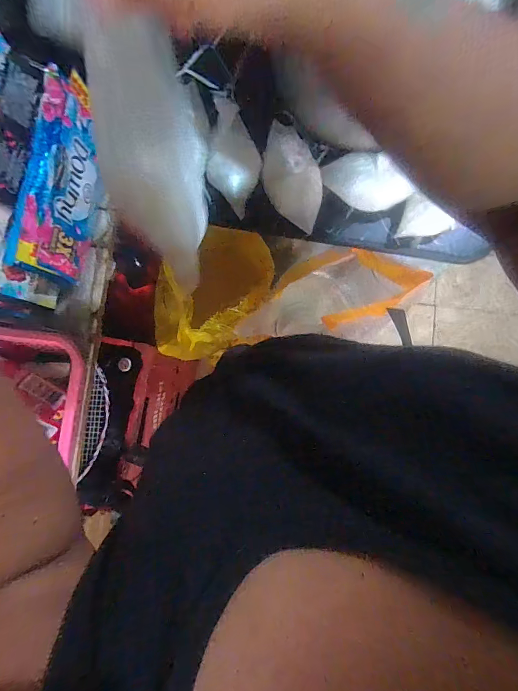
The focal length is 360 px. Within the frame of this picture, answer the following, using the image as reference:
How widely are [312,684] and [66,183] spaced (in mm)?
490

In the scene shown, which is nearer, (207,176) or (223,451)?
(223,451)

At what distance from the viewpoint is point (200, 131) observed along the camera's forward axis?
1.622 ft

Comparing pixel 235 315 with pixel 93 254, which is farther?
pixel 235 315

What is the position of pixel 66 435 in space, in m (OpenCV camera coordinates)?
(-0.211, 0.098, 0.391)

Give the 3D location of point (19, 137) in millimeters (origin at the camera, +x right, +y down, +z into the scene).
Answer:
(-271, -235, 404)

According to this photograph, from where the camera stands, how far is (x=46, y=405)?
0.420 meters

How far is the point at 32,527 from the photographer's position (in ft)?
0.692

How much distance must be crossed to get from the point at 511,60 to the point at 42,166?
1.440ft

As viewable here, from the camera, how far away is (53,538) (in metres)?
0.227

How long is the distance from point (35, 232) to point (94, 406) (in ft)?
1.007

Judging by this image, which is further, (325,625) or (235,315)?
(235,315)

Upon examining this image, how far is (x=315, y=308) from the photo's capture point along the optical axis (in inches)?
40.22

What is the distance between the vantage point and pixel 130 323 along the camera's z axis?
2.679 feet

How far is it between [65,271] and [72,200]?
0.282 ft

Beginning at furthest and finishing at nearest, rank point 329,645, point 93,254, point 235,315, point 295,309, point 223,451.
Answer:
point 295,309
point 235,315
point 93,254
point 223,451
point 329,645

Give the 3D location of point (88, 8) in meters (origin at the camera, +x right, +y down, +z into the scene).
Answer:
(-0.081, -0.161, 0.170)

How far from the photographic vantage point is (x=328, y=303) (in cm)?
105.2

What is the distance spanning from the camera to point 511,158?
191 mm

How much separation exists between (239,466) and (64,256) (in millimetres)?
320

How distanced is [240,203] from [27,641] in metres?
0.503

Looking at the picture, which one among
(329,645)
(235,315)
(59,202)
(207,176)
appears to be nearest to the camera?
(329,645)

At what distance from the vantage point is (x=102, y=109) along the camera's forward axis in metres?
0.216
